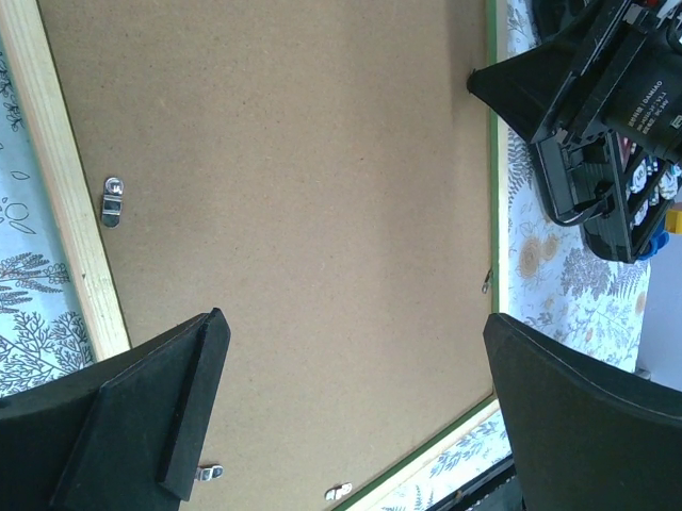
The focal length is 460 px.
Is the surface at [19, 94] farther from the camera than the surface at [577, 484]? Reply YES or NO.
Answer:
YES
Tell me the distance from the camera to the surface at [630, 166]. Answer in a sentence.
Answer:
Looking through the camera, the surface at [630, 166] is about 18.6 in away.
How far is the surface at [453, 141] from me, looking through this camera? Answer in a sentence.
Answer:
Looking through the camera, the surface at [453, 141] is about 14.0 in away.
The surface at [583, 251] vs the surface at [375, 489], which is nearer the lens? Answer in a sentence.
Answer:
When the surface at [583, 251] and the surface at [375, 489] are compared by distance to the camera, the closer is the surface at [375, 489].
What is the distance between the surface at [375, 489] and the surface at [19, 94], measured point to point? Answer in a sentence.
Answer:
The distance from the surface at [375, 489] to the surface at [19, 94] is 13.8 in.
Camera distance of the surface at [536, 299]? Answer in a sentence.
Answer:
Looking through the camera, the surface at [536, 299] is about 19.6 in away.
